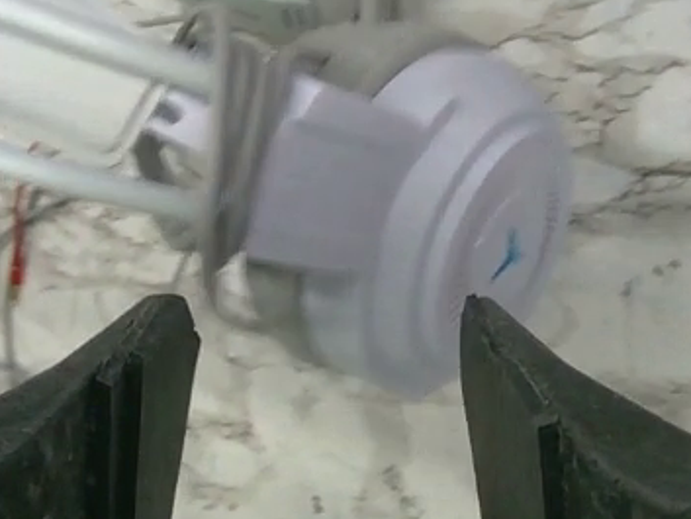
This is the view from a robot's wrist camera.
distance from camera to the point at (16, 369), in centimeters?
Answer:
roughly 55.6 centimeters
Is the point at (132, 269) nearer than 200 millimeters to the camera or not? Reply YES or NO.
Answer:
NO
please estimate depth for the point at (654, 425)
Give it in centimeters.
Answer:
roughly 9.0 centimeters
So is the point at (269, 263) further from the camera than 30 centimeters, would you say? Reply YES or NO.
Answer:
NO
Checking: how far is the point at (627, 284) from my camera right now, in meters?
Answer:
roughly 0.391 meters
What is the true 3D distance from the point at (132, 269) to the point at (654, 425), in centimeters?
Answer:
roughly 45.5 centimeters
